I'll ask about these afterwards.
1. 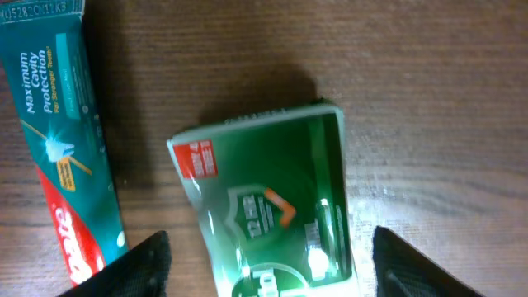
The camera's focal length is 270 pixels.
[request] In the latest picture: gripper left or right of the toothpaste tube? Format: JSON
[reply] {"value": "right"}
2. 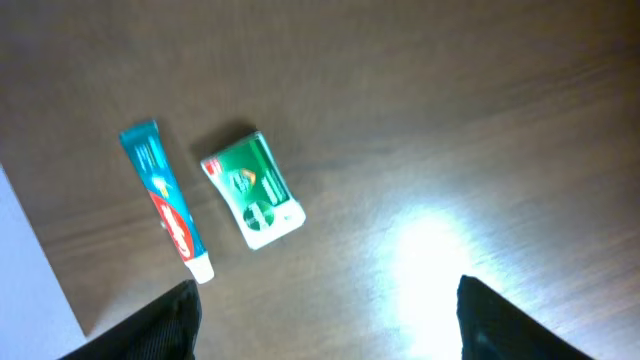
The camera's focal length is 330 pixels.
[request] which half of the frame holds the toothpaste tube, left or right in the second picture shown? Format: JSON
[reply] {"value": "left"}
